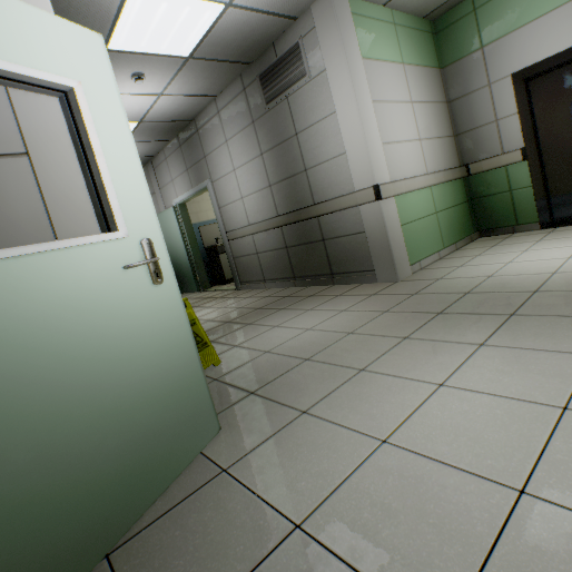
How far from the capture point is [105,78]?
1.56 m

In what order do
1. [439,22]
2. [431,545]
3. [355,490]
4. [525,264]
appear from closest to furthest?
[431,545] → [355,490] → [525,264] → [439,22]

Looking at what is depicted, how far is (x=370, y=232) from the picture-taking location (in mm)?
4249

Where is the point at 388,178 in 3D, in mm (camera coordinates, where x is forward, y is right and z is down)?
(4149, 1207, -1276)

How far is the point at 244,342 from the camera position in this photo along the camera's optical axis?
3453mm

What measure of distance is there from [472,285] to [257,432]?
2.47 metres

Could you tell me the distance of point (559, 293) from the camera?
2594 millimetres

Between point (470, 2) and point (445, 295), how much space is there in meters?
4.32

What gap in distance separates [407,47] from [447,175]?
1.79 metres

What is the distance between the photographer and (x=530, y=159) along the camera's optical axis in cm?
476

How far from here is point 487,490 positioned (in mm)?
1185

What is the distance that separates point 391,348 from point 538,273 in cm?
175

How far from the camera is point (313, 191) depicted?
15.6 ft

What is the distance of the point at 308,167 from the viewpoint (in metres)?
4.67

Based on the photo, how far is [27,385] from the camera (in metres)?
1.13

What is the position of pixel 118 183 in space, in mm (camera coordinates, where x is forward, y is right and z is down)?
(1547, -749, -463)

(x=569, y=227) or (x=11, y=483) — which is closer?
(x=11, y=483)

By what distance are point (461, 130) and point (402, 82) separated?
141 cm

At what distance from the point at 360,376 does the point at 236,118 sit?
4752 mm

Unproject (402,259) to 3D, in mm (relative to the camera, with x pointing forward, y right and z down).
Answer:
(4240, 1372, -324)

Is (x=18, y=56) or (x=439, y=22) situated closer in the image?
(x=18, y=56)

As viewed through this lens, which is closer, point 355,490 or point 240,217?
point 355,490

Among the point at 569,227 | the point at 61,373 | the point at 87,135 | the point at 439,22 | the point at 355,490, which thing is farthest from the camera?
the point at 439,22
